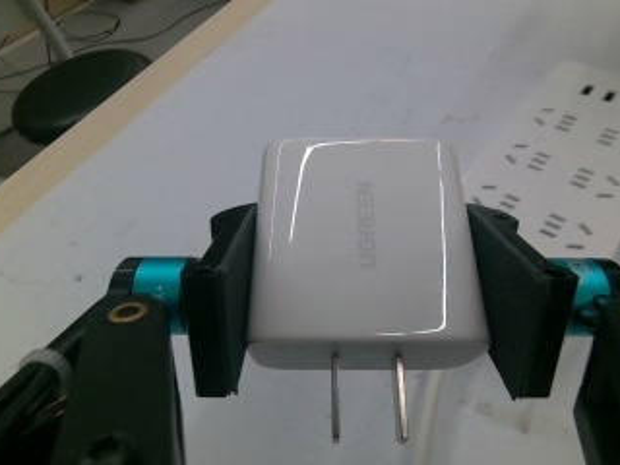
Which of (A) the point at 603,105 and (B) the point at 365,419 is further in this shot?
(A) the point at 603,105

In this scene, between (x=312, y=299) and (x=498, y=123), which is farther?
(x=498, y=123)

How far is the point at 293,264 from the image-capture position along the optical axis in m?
0.08

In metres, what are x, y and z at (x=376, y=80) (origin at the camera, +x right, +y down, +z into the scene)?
(0.059, -0.135, 0.371)

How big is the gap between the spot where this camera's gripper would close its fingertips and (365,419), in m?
0.12

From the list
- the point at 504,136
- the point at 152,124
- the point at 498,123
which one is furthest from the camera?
the point at 152,124

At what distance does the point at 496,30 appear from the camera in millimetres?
396

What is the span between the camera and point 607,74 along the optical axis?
0.29m

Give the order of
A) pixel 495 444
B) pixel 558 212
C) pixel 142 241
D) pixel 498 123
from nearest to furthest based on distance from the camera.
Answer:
pixel 495 444 → pixel 558 212 → pixel 142 241 → pixel 498 123

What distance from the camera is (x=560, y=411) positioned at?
0.19 metres

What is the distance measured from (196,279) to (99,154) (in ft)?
1.13

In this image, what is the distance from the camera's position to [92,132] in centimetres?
40.1

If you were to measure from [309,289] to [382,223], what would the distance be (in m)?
0.02

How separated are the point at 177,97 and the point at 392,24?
0.23 m

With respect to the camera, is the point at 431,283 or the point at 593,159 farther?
the point at 593,159

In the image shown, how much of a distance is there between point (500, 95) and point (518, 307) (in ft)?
1.05

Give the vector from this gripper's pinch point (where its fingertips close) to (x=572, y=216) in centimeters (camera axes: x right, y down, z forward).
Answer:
(12.9, -1.6, 10.9)

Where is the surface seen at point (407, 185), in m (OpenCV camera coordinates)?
(0.020, -0.010, 0.086)

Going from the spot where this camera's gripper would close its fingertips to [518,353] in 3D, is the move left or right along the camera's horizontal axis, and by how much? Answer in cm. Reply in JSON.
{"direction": "right", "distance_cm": 2.1}

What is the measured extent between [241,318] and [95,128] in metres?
0.40

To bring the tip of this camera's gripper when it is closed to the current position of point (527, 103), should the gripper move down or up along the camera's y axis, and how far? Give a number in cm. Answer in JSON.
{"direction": "up", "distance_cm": 9.6}

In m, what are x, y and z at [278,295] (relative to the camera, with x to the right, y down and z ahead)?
(-0.006, 0.011, 0.076)

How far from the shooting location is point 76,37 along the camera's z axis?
2124 mm

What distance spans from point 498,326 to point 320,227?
0.04 meters

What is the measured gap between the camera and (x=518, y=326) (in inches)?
2.62

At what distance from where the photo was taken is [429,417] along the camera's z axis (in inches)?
7.77

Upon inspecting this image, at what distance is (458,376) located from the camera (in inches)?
8.22
